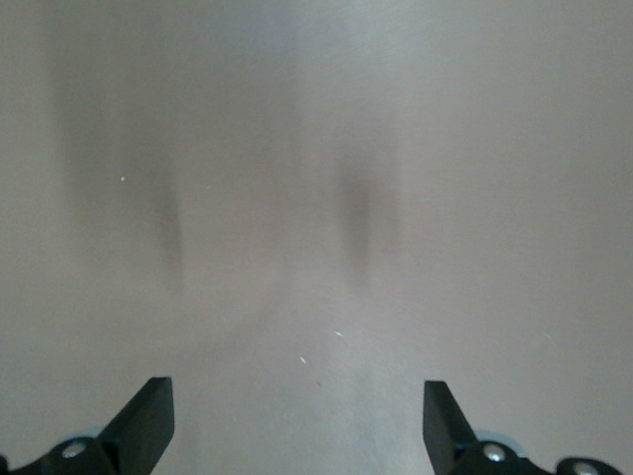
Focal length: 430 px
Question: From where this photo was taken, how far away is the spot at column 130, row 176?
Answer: 20.9cm

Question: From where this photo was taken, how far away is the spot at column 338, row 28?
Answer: 20.1cm

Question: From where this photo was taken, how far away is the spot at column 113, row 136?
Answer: 20.6cm

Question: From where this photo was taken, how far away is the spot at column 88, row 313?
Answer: 21.7cm

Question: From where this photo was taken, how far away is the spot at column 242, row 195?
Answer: 21.0cm

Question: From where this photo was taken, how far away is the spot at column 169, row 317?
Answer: 21.8cm

